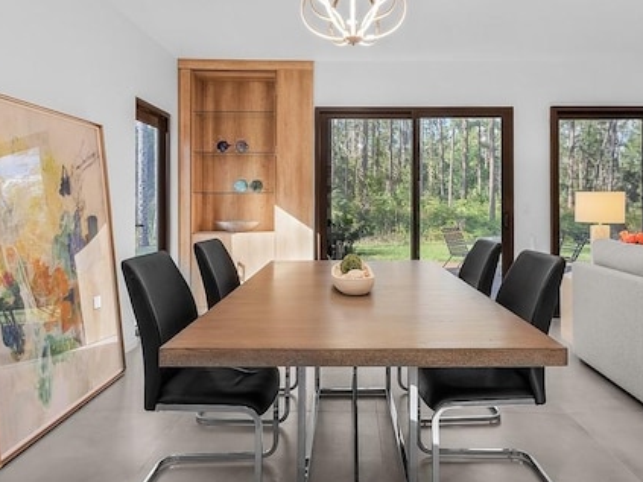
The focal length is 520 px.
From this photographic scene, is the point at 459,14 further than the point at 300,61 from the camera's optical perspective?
No

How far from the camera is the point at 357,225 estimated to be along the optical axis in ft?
17.4

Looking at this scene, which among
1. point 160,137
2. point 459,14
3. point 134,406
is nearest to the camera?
point 134,406

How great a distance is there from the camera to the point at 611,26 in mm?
3910

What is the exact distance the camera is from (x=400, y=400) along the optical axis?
3019 mm

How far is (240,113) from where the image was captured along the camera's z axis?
5.35 meters

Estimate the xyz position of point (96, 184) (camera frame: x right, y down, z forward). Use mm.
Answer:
(-1415, -359, 3312)

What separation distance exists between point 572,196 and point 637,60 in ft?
4.78

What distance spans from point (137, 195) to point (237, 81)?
1759mm

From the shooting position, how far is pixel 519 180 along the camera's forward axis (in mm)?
5092

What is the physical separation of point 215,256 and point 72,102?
4.58 ft

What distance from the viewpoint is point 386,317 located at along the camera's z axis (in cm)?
160

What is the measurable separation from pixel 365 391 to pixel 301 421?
1169mm

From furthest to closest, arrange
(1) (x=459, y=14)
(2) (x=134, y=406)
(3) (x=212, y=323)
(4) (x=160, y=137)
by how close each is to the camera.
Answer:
(4) (x=160, y=137), (1) (x=459, y=14), (2) (x=134, y=406), (3) (x=212, y=323)

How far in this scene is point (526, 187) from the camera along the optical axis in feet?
16.7

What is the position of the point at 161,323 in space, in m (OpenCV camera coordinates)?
(-0.56, 0.28, 1.85)

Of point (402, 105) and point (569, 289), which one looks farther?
point (402, 105)

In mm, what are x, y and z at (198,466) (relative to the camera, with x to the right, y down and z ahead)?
(-517, 948, 2265)

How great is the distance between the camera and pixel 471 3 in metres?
3.50

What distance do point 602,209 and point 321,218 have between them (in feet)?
8.50

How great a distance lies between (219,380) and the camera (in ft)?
6.47

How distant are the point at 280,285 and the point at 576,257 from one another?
13.1ft
